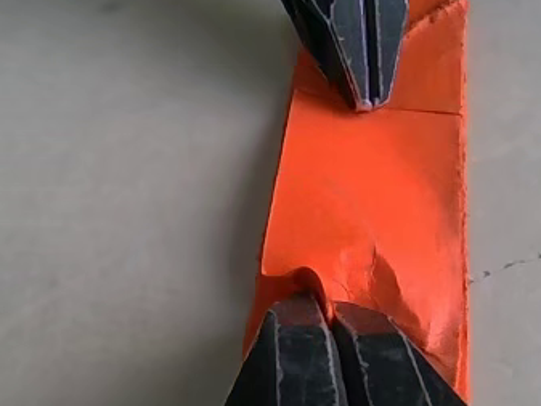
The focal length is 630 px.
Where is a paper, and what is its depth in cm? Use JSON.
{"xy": [370, 206], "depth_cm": 11.9}
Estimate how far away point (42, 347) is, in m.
0.11
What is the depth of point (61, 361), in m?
0.11
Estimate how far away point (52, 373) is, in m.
0.11
